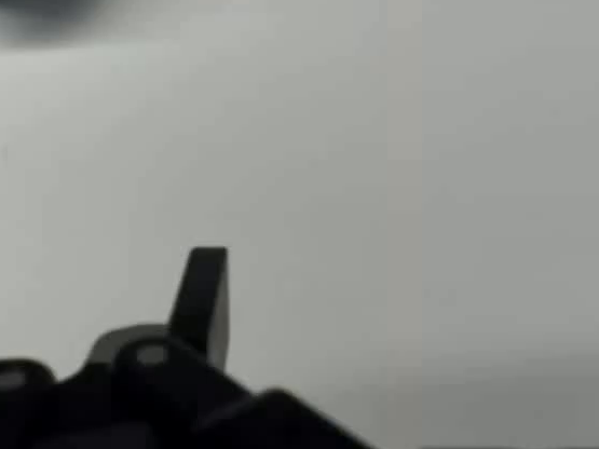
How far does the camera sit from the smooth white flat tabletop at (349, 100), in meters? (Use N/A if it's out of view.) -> 0.419 metres.
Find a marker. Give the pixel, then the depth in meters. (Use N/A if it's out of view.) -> N/A
